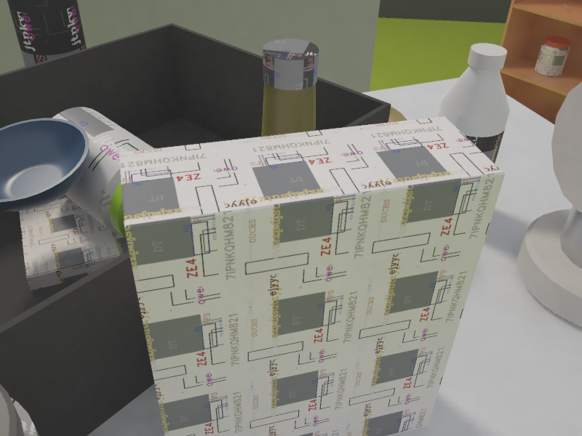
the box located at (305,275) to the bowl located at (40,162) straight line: 0.32 meters.
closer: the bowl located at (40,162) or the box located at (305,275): The box.
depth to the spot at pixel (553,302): 0.46 meters.
